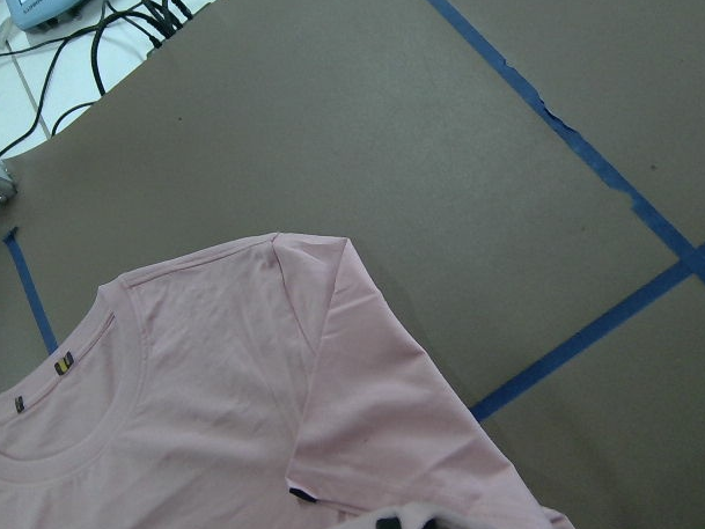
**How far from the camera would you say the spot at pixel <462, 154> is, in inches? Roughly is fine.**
14

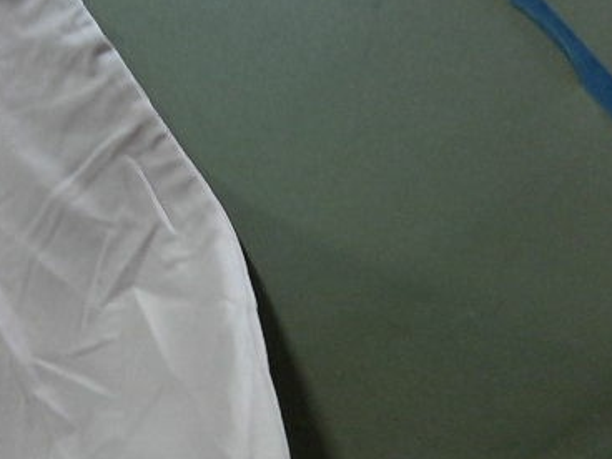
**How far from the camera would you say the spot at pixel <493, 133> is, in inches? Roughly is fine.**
12

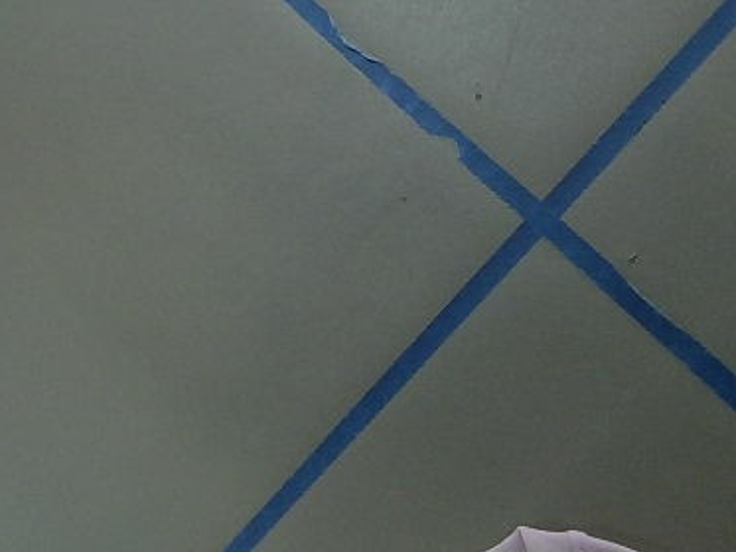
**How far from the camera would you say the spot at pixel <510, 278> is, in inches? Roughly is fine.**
15

